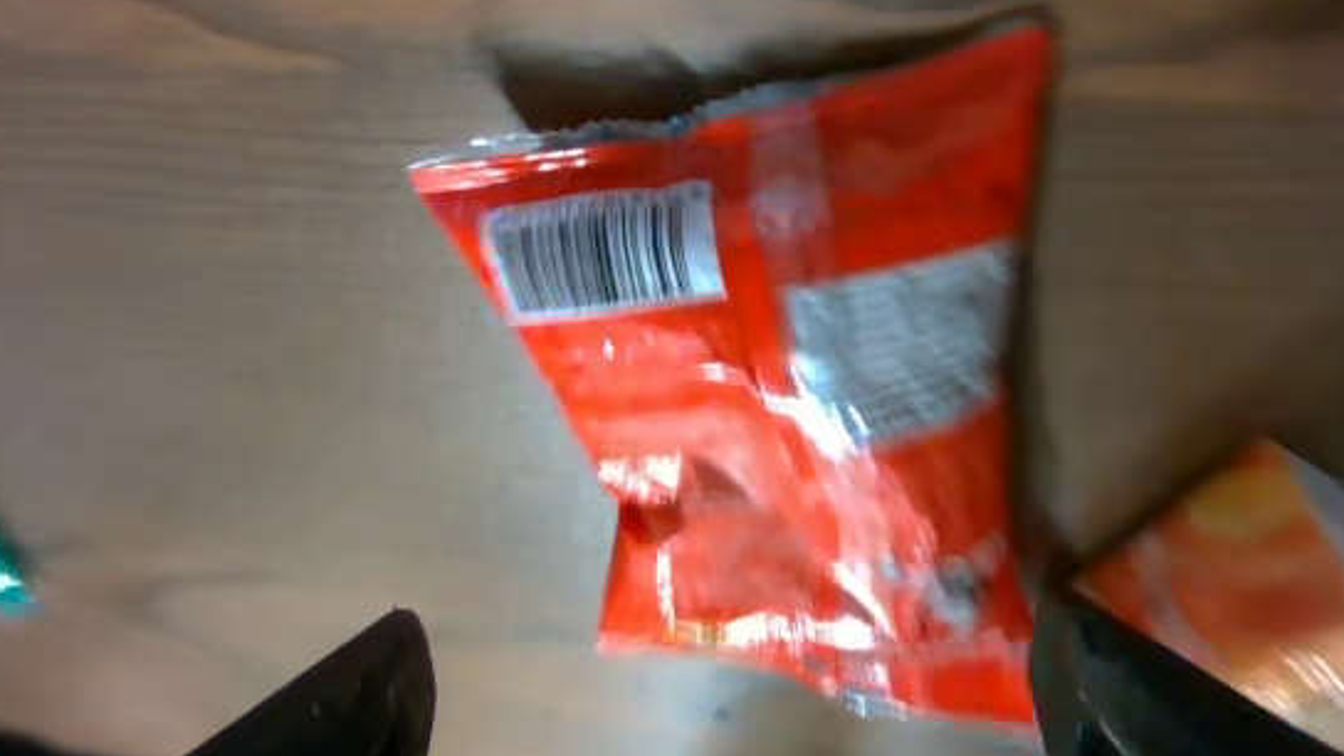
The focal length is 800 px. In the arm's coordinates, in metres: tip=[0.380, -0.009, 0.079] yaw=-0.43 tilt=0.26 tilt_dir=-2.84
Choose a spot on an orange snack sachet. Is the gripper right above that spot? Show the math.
Orange snack sachet: at (747, 255)
Where the gripper would land: (773, 389)
Error right in the image ≈ -0.005 m
Error up in the image ≈ 0.024 m
Image right, in the arm's axes = (cos(yaw), sin(yaw)) = (cos(-0.43), sin(-0.43)) = (0.909, -0.417)
Image up, in the arm's axes = (-sin(yaw), cos(yaw)) = (0.417, 0.909)
Move = error right * image right + error up * image up = -0.005 * (0.909, -0.417) + 0.024 * (0.417, 0.909) = (0.005, 0.024) m
Target = tip + move = (0.380, -0.009) + (0.005, 0.024) = (0.385, 0.015) m
Length of the move = sqrt(0.005^2 + 0.024^2) = 0.025 m
Lined up (within 0.02 m)? 0.025 >= 0.02, so no
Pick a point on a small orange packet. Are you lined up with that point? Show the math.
Small orange packet: at (1251, 581)
Where the gripper would land: (773, 389)
Error right in the image ≈ 0.093 m
Error up in the image ≈ -0.035 m
Image right, in the arm's axes = (cos(yaw), sin(yaw)) = (cos(-0.43), sin(-0.43)) = (0.909, -0.417)
Image up, in the arm's axes = (-sin(yaw), cos(yaw)) = (0.417, 0.909)
Move = error right * image right + error up * image up = 0.093 * (0.909, -0.417) + (-0.035) * (0.417, 0.909) = (0.070, -0.071) m
Target = tip + move = (0.380, -0.009) + (0.070, -0.071) = (0.450, -0.080) m
Length of the move = sqrt(0.070^2 + (-0.071)^2) = 0.100 m
Lined up (within 0.02 m)? 0.100 >= 0.02, so no
